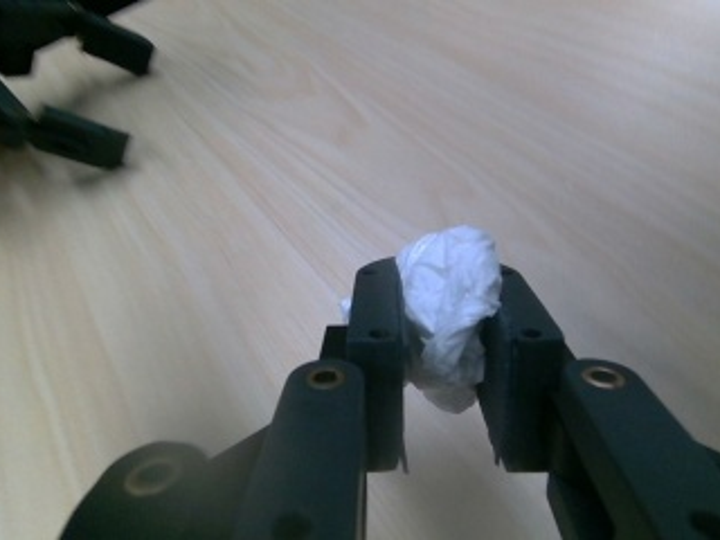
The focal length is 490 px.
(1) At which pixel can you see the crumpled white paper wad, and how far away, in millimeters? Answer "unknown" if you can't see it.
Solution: (448, 304), 90 millimeters
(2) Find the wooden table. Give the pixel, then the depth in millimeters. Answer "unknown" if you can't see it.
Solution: (610, 136), 205 millimeters
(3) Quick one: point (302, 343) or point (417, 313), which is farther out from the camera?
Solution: In terms of distance to the camera, between point (417, 313) and point (302, 343) the larger belongs to point (302, 343).
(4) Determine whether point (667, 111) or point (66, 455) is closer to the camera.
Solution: For point (667, 111) versus point (66, 455), closer to the camera is point (66, 455).
